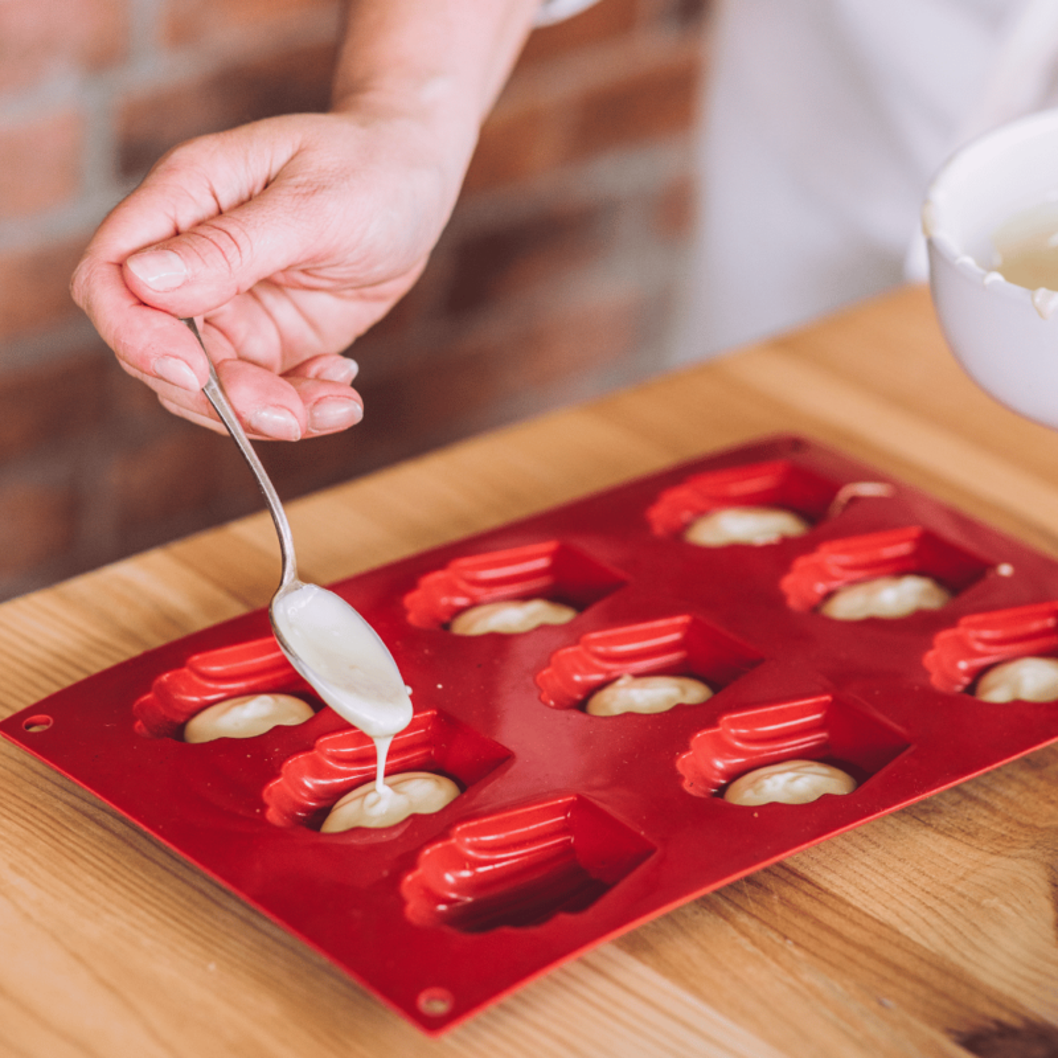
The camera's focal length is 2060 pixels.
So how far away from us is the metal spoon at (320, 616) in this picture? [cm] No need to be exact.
about 52 cm
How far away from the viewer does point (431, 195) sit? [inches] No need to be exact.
about 24 in
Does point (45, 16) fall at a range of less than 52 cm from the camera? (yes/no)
no
